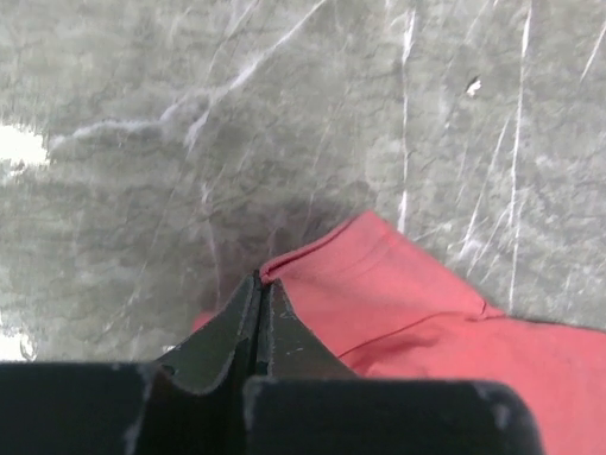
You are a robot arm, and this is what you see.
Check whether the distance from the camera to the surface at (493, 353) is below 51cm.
Yes
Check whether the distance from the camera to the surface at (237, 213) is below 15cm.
No
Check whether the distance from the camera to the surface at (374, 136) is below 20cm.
No
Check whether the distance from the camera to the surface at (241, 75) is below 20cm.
No
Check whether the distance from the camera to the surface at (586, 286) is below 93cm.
Yes
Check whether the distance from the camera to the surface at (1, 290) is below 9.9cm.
No
